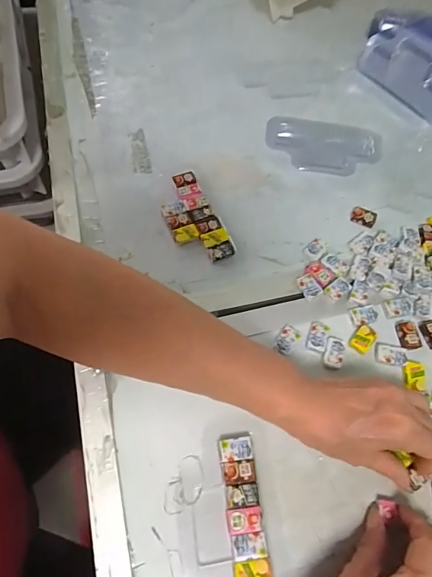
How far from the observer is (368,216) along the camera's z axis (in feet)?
1.40

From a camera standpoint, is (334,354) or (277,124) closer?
(334,354)

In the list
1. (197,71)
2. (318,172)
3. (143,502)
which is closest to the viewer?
(143,502)

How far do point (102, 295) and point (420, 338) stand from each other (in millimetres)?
297

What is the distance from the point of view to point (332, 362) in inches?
13.82

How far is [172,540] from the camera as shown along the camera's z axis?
0.955 feet

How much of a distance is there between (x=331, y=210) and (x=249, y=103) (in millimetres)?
193

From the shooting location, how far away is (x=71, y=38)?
55.2 cm

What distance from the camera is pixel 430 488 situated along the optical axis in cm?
31.4

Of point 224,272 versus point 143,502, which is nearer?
point 143,502

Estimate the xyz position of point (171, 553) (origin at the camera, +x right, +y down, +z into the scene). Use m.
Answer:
(-0.033, 0.195, 0.287)

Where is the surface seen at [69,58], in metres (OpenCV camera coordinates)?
(-0.202, -0.316, 0.536)

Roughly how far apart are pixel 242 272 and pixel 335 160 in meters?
0.19

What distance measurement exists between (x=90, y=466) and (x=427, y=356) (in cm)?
31.1

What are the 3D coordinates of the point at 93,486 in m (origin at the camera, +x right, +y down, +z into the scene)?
(-0.095, 0.154, 0.302)

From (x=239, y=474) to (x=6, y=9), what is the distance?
661 millimetres

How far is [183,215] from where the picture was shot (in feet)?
1.36

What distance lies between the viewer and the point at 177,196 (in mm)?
427

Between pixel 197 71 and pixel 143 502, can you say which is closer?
pixel 143 502

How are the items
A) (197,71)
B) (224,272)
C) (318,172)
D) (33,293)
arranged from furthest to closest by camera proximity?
(197,71)
(318,172)
(224,272)
(33,293)

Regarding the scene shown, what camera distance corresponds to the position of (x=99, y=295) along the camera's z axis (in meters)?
0.22

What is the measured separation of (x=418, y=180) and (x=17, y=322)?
0.46 meters

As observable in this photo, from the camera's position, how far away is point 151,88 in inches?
20.28
